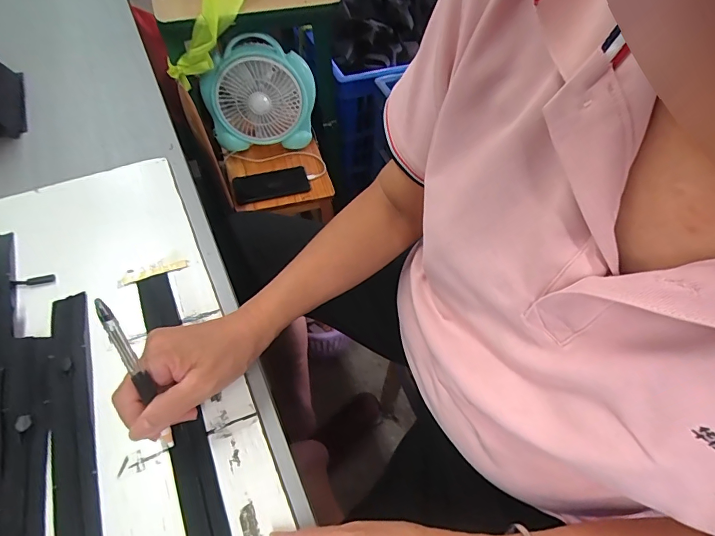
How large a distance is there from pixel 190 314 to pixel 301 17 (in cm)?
64.8

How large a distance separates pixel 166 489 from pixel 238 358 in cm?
11.7

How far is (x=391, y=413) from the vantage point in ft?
3.551

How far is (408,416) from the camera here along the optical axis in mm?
1086

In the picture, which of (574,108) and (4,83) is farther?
(4,83)

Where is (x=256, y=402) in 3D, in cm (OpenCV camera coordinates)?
(-9.1, 12.2, 37.5)

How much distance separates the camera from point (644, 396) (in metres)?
0.197

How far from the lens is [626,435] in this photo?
8.26 inches

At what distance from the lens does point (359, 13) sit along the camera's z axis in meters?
1.345

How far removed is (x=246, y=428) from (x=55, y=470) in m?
0.149

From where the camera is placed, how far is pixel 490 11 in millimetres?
214

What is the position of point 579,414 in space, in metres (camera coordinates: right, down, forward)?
(0.125, 0.083, 0.235)

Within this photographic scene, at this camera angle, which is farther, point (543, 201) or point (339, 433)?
point (339, 433)

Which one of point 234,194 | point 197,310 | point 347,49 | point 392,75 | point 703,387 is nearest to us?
point 703,387

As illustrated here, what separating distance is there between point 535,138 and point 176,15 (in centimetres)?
87.6

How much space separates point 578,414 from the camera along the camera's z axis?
0.773ft

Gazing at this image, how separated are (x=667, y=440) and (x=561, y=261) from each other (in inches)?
3.69

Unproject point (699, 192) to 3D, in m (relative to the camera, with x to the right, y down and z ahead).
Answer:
(0.138, -0.030, 0.168)

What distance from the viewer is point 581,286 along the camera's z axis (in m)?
0.204

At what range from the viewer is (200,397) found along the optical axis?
31.8 cm

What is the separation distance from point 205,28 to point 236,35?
7.6cm

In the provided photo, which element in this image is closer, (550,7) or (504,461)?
(550,7)

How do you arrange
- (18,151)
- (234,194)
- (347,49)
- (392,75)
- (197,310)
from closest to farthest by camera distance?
(197,310) < (18,151) < (234,194) < (392,75) < (347,49)
